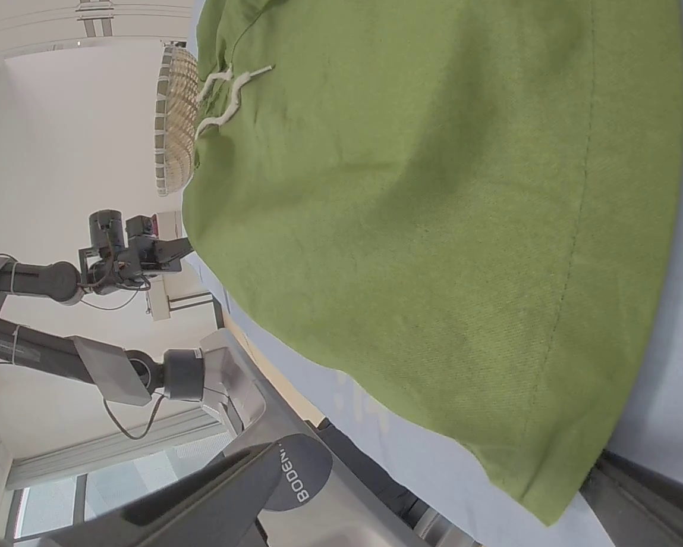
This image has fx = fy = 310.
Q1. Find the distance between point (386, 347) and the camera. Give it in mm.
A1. About 112 millimetres.

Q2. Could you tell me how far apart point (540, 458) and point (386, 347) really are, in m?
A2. About 0.065 metres.

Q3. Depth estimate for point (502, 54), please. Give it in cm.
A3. About 6.7 centimetres.

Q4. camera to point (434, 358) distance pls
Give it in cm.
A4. About 9.6 centimetres.

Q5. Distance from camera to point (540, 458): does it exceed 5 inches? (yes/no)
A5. No.

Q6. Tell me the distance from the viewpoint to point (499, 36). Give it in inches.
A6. About 2.6 inches.

